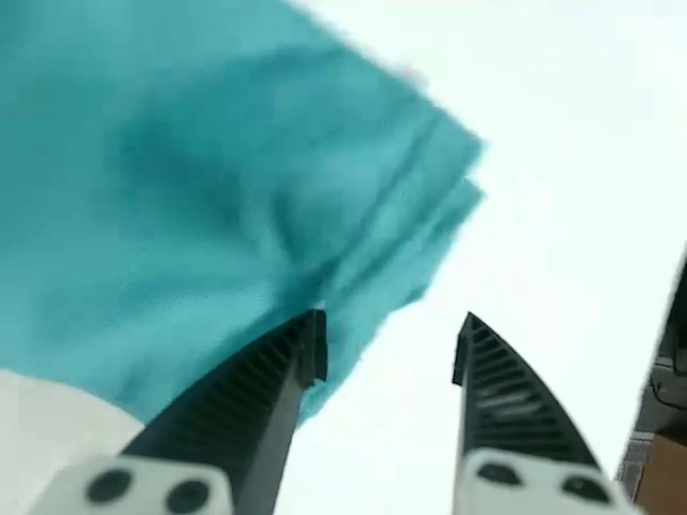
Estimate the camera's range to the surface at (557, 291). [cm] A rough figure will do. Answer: 29
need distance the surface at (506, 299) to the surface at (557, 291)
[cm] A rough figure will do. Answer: 4
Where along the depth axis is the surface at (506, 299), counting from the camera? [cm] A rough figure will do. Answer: 28
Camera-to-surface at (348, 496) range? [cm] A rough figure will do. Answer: 26
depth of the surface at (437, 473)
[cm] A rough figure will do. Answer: 29
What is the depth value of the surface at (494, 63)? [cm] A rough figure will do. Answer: 25
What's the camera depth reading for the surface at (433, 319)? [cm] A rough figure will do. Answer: 26
